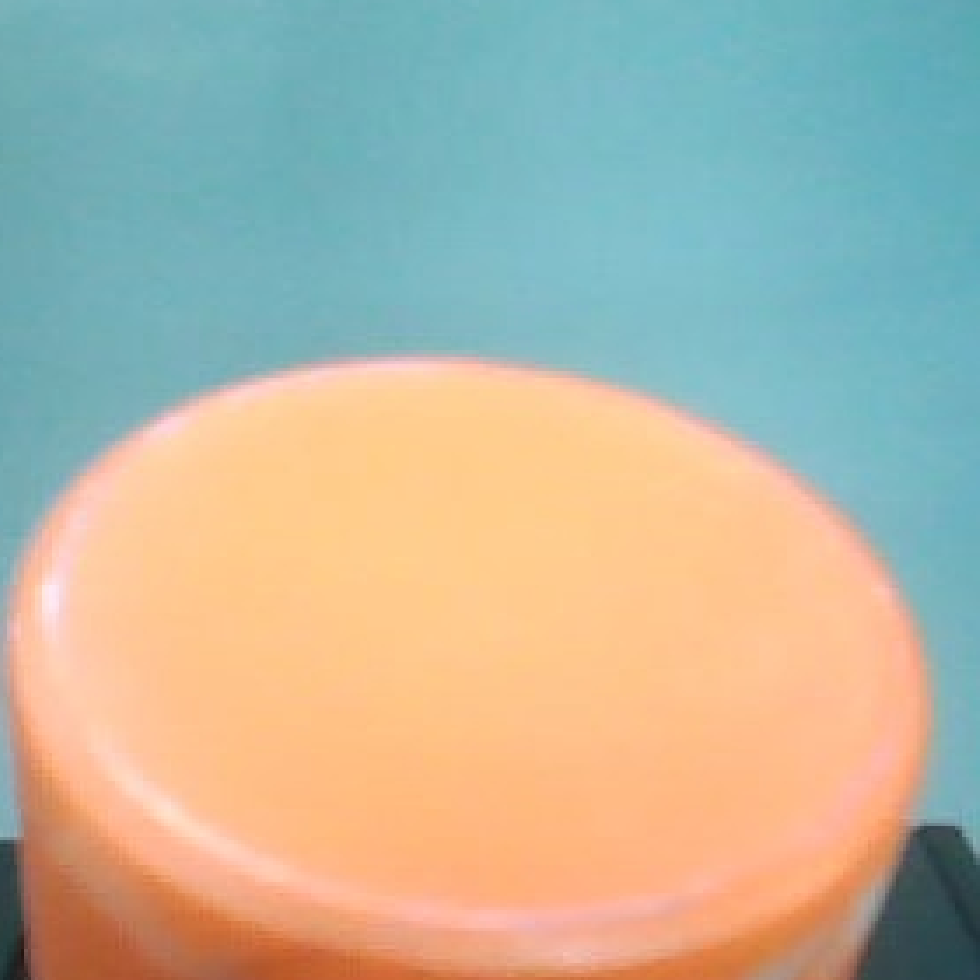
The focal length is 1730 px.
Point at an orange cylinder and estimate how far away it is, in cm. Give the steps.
Position in the image: (477, 705)
Endpoints: (22, 862), (897, 862)
Size in pixels = 897 - 22 = 875 px
True size: about 4.7 cm
Distance = focal length * true size / size in pixels = 1730 * 4.7 / 875 = 9.3 cm
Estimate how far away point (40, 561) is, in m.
0.100
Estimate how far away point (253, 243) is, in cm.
174.9
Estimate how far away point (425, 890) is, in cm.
8.2
